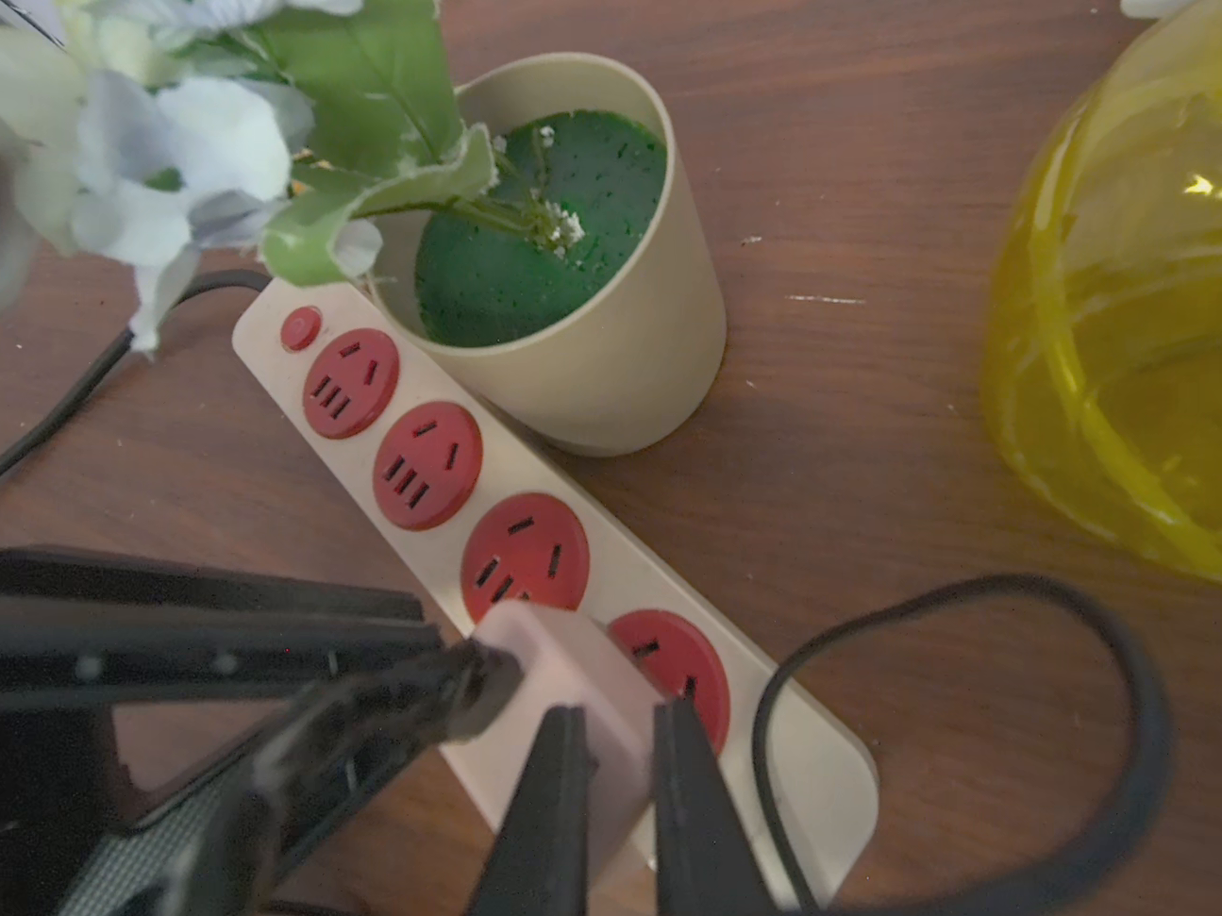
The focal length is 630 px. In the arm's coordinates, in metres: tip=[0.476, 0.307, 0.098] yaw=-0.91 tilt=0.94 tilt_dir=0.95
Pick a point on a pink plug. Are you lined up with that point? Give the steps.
Pink plug: at (577, 663)
Spot straight below the gripper: (611, 736)
Gap right in the picture ≈ -0.007 m
Gap up in the picture ≈ 0.011 m
Picture right, in the arm's axes = (cos(yaw), sin(yaw)) = (cos(-0.91), sin(-0.91)) = (0.614, -0.790)
Picture up, in the arm's axes = (-sin(yaw), cos(yaw)) = (0.790, 0.614)
Move = gap right · picture right + gap up · picture up = -0.007 · (0.614, -0.790) + 0.011 · (0.790, 0.614) = (0.004, 0.012) m
New position = tip + move = (0.476, 0.307) + (0.004, 0.012) = (0.480, 0.319) m
Length of the move = √(0.004² + 0.012²) = 0.013 m
Lined up (within 0.02 m)? 0.013 < 0.02, so yes
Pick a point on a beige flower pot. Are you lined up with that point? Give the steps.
Beige flower pot: at (577, 341)
Spot straight below the gripper: (611, 736)
Gap right in the picture ≈ -0.012 m
Gap up in the picture ≈ 0.075 m
Picture right, in the arm's axes = (cos(yaw), sin(yaw)) = (cos(-0.91), sin(-0.91)) = (0.614, -0.790)
Picture up, in the arm's axes = (-sin(yaw), cos(yaw)) = (0.790, 0.614)
Move = gap right · picture right + gap up · picture up = -0.012 · (0.614, -0.790) + 0.075 · (0.790, 0.614) = (0.052, 0.056) m
New position = tip + move = (0.476, 0.307) + (0.052, 0.056) = (0.528, 0.363) m
Length of the move = √(0.052² + 0.056²) = 0.076 m
Lined up (within 0.02 m)? 0.076 ≥ 0.02, so no
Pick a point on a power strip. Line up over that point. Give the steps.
Power strip: at (426, 463)
Spot straight below the gripper: (611, 736)
Gap right in the picture ≈ -0.078 m
Gap up in the picture ≈ 0.066 m
Picture right, in the arm's axes = (cos(yaw), sin(yaw)) = (cos(-0.91), sin(-0.91)) = (0.614, -0.790)
Picture up, in the arm's axes = (-sin(yaw), cos(yaw)) = (0.790, 0.614)
Move = gap right · picture right + gap up · picture up = -0.078 · (0.614, -0.790) + 0.066 · (0.790, 0.614) = (0.004, 0.102) m
New position = tip + move = (0.476, 0.307) + (0.004, 0.102) = (0.480, 0.409) m
Length of the move = √(0.004² + 0.102²) = 0.102 m
Already lined up (within 0.02 m)? 0.102 ≥ 0.02, so no
